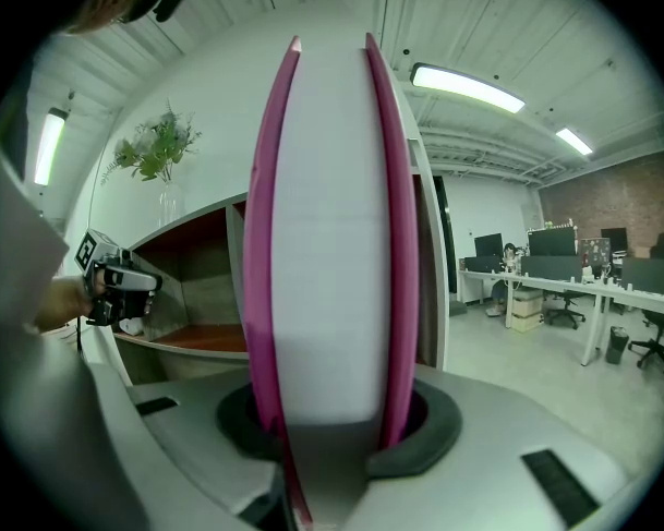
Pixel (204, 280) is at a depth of 1 ft.
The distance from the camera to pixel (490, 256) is 6 ft.
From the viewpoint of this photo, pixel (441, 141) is 6 ft away.
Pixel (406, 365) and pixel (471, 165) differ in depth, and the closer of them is pixel (406, 365).
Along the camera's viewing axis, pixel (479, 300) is 8 ft out.
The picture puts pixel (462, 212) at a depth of 8 ft.
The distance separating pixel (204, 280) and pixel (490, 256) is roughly 10 ft.
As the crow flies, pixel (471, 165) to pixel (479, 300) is 8 ft.
